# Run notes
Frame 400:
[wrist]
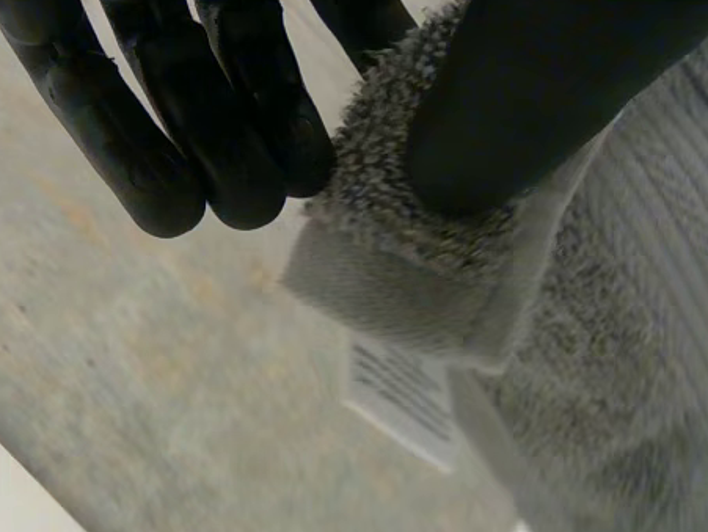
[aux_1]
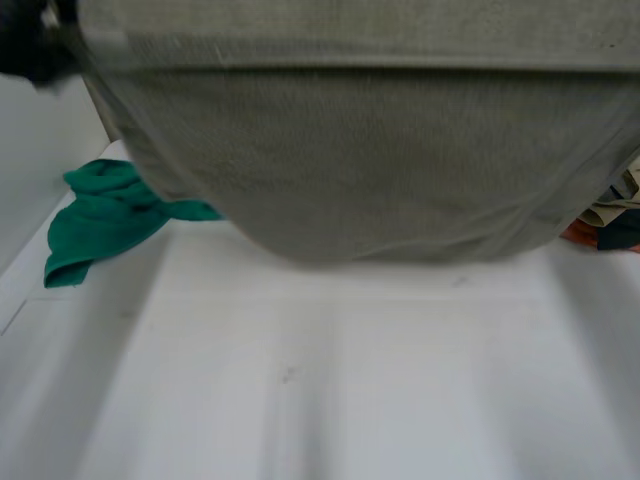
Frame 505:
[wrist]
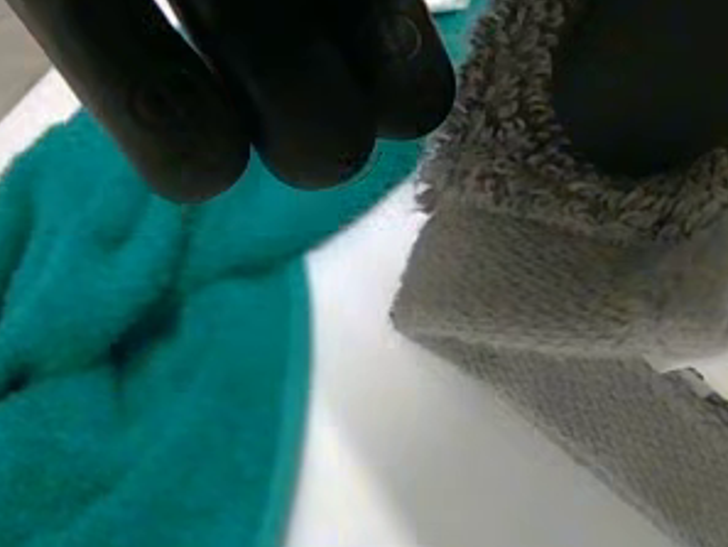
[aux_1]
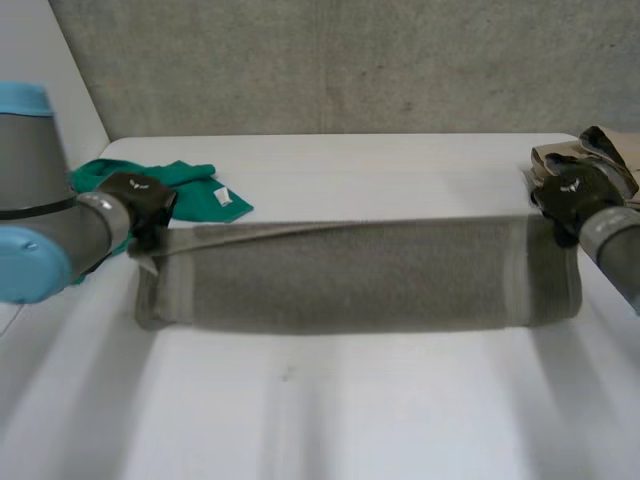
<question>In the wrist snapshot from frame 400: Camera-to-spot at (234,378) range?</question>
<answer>67.2 cm</answer>
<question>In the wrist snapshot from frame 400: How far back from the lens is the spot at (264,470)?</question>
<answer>67.3 cm</answer>
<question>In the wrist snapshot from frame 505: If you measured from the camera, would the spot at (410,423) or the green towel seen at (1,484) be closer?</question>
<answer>The spot at (410,423)</answer>
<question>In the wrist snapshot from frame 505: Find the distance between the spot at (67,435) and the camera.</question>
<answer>31.3 cm</answer>
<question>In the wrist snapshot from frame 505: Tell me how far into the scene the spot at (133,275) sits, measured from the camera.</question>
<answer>31.6 cm</answer>
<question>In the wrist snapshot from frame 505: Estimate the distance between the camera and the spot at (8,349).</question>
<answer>32.1 cm</answer>
